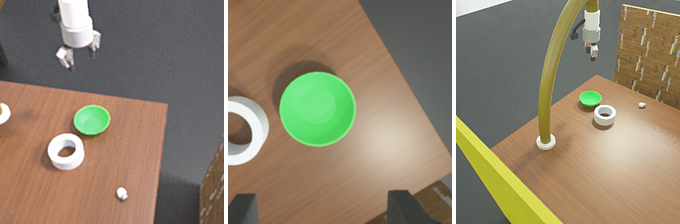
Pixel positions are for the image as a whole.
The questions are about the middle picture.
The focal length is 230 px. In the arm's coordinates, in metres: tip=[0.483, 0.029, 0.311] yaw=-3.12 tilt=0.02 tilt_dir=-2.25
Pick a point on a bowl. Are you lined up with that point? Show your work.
Bowl: pixel (318, 109)
Going straight down, the gripper lands at: (316, 102)
Offset right in the picture ~ 0.002 m
Offset up in the picture ~ -0.012 m
Picture right, in the arm's axes = (cos(yaw), sin(yaw)) = (cos(-3.12), sin(-3.12)) = (-1.000, -0.022)
Picture up, in the arm's axes = (-sin(yaw), cos(yaw)) = (0.022, -1.000)
Move = offset right * picture right + offset up * picture up = 0.002 * (-1.000, -0.022) + (-0.012) * (0.022, -1.000) = (-0.002, 0.012) m
New position = tip + move = (0.483, 0.029) + (-0.002, 0.012) = (0.481, 0.041) m
Length of the move = sqrt((-0.002)**2 + 0.012**2) = 0.012 m
Lined up (within 0.02 m)? 0.012 < 0.02, so yes
